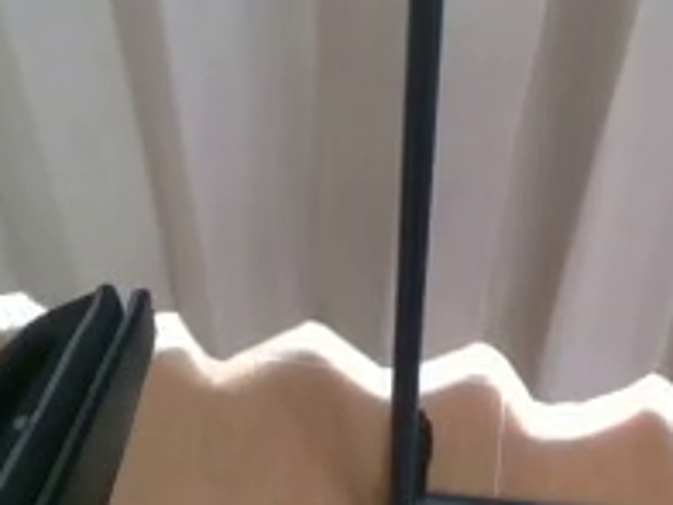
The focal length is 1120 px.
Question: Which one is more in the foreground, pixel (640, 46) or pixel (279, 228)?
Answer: Pixel (640, 46), I think.

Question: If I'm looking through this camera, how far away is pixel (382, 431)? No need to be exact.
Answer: Roughly 123 centimetres.

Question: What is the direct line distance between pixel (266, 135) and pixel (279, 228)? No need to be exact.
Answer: Somewhere around 11 centimetres.

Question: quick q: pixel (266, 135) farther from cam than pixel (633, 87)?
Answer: yes

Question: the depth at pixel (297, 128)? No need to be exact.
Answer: 114 centimetres or so.

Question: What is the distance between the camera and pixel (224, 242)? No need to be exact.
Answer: The camera is 121 centimetres from pixel (224, 242).

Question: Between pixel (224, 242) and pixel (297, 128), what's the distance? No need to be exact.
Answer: 16 centimetres

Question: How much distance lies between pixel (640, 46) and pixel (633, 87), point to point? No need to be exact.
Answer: About 4 centimetres apart.

